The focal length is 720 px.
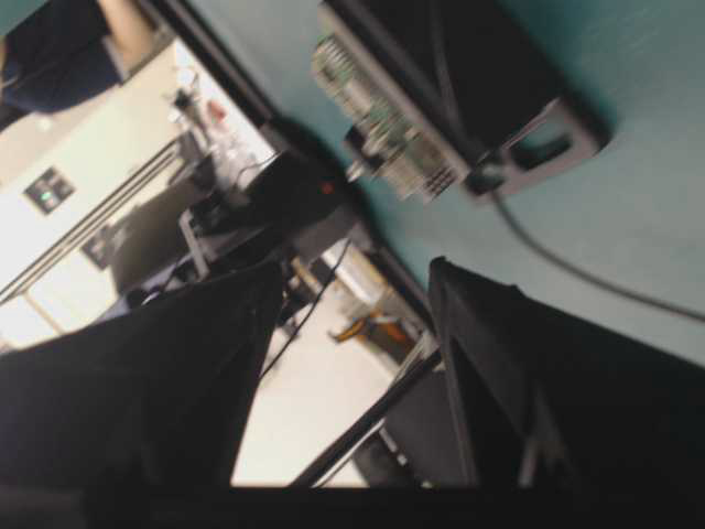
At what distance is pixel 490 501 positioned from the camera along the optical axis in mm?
68

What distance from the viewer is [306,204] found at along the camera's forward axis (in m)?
0.441
